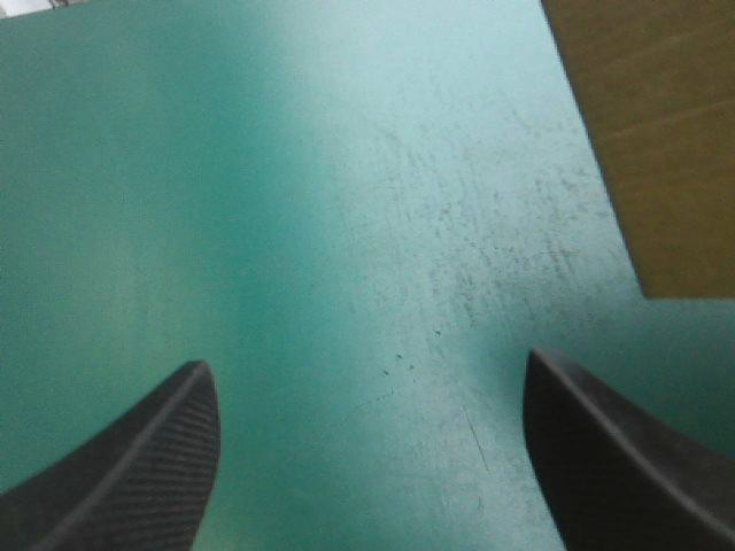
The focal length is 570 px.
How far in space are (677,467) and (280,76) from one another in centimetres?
47.7

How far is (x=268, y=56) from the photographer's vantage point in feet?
1.689

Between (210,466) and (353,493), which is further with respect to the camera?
(353,493)

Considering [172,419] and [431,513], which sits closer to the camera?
[172,419]

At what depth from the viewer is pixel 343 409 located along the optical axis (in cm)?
35.1

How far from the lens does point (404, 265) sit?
39.5cm

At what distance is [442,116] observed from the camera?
456 millimetres

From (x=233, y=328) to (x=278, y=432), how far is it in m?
0.078

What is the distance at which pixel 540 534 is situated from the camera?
1.008ft

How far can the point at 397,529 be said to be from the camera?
12.46 inches

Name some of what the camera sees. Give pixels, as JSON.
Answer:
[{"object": "brown box", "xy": [655, 138]}]

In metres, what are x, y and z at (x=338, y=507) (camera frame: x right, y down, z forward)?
(-0.014, 0.149, 0.325)

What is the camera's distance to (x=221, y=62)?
0.518m

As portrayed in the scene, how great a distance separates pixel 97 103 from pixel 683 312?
1.612 feet

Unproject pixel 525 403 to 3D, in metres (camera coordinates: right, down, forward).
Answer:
(0.034, 0.033, 0.119)

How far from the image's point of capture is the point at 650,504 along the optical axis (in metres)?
0.071

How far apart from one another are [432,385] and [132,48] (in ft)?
1.388

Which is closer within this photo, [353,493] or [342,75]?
[353,493]
